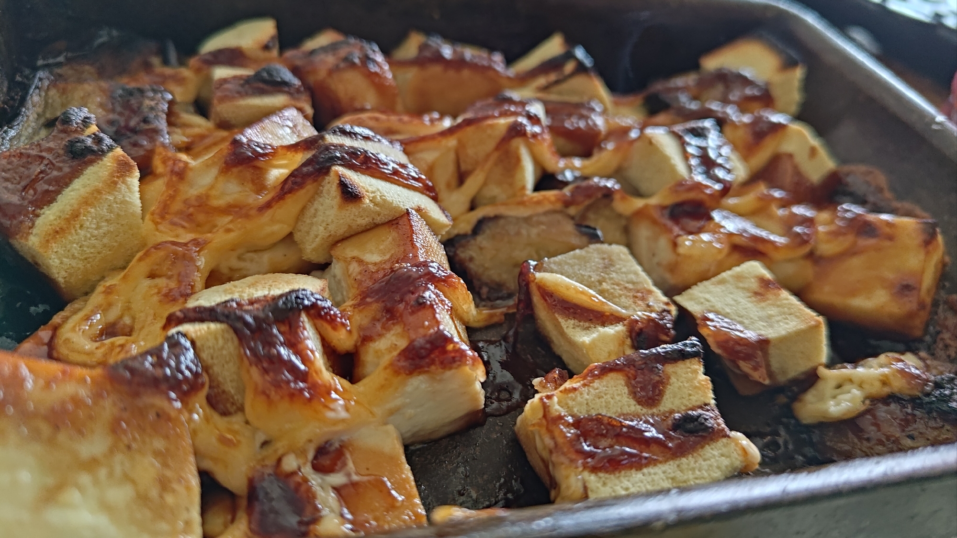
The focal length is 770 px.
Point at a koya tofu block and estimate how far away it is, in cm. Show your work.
Location: (757, 324)
Endpoints: (696, 284), (820, 364)
Size in the image = √((820 − 696)² + (364 − 284)²) = 148 px
Actual size ≈ 2.5 cm
Distance from the camera = focal length × actual size / size in the image = 770 × 2.5 / 148 = 13.0 cm
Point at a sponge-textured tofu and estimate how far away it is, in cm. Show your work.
Location: (632, 428)
Endpoints: (519, 433), (743, 435)
Size in the image = √((743 − 519)² + (435 − 433)²) = 224 px
Actual size ≈ 3.2 cm
Distance from the camera = focal length × actual size / size in the image = 770 × 3.2 / 224 = 11.0 cm
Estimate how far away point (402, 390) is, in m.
0.105
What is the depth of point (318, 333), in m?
0.107
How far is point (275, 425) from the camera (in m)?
0.101
